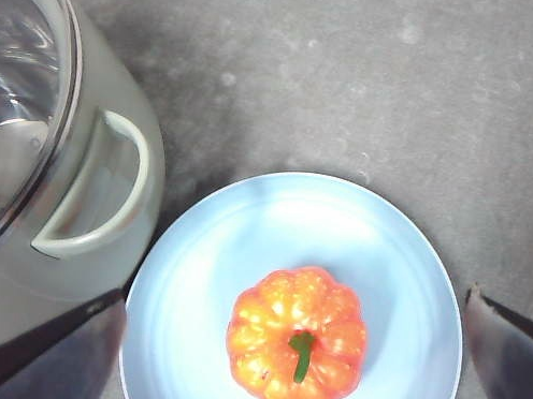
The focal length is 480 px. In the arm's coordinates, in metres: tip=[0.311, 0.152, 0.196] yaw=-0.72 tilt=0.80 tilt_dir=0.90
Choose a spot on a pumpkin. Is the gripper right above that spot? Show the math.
Pumpkin: at (298, 337)
Spot straight below the gripper: (306, 359)
Offset right in the image: about -0.004 m
Offset up in the image: about 0.011 m
Image right, in the arm's axes = (cos(yaw), sin(yaw)) = (cos(-0.72), sin(-0.72)) = (0.752, -0.659)
Image up, in the arm's axes = (-sin(yaw), cos(yaw)) = (0.659, 0.752)
Move = offset right * image right + offset up * image up = -0.004 * (0.752, -0.659) + 0.011 * (0.659, 0.752) = (0.004, 0.011) m
Goal = tip + move = (0.311, 0.152) + (0.004, 0.011) = (0.315, 0.163) m
Distance to move = sqrt(0.004^2 + 0.011^2) = 0.012 m
Lined up (within 0.02 m)? 0.012 < 0.02, so yes
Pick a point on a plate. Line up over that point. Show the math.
Plate: at (395, 264)
Spot straight below the gripper: (306, 359)
Offset right in the image: about 0.057 m
Offset up in the image: about 0.064 m
Image right, in the arm's axes = (cos(yaw), sin(yaw)) = (cos(-0.72), sin(-0.72)) = (0.752, -0.659)
Image up, in the arm's axes = (-sin(yaw), cos(yaw)) = (0.659, 0.752)
Move = offset right * image right + offset up * image up = 0.057 * (0.752, -0.659) + 0.064 * (0.659, 0.752) = (0.085, 0.011) m
Goal = tip + move = (0.311, 0.152) + (0.085, 0.011) = (0.396, 0.163) m
Distance to move = sqrt(0.085^2 + 0.011^2) = 0.086 m
Lined up already (within 0.02 m)? 0.086 >= 0.02, so no
